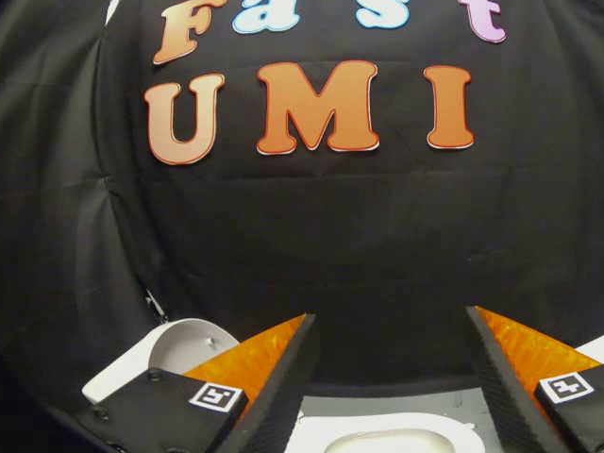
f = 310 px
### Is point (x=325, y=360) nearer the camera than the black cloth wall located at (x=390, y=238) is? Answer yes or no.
No.

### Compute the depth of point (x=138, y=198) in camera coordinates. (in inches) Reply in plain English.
Point (x=138, y=198) sits 44.2 in from the camera.

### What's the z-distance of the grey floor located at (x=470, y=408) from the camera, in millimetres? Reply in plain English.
From where the picture was taken, the grey floor located at (x=470, y=408) is about 968 mm away.

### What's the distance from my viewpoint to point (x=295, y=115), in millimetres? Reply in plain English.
Point (x=295, y=115) is at a depth of 941 mm.

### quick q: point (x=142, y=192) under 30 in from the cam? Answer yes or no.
No.

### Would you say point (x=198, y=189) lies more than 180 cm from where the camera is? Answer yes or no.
No.

